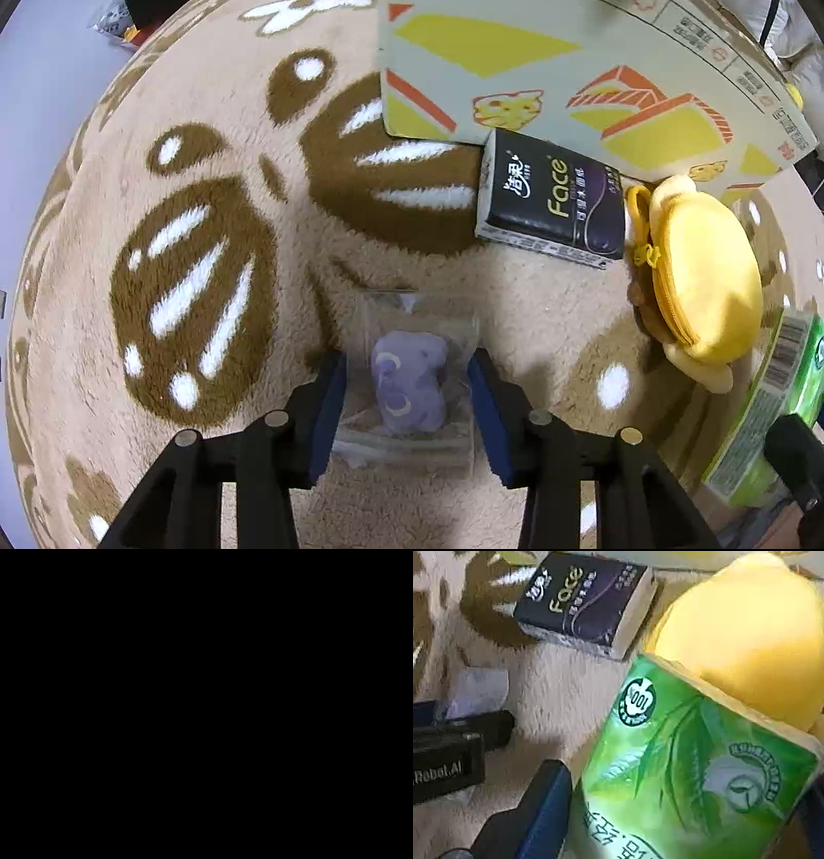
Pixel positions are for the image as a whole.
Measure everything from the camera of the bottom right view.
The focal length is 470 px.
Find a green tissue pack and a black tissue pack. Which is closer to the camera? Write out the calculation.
Green tissue pack: at (687, 814), depth: about 9.5 cm
Black tissue pack: at (583, 600), depth: about 22.3 cm
Compare the depths: 9.5 < 22.3
Closer to the camera: green tissue pack
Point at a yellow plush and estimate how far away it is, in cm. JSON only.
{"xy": [754, 639], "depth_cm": 17.0}
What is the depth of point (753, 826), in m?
0.092
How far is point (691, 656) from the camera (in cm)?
17.7
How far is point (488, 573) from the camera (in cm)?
29.2
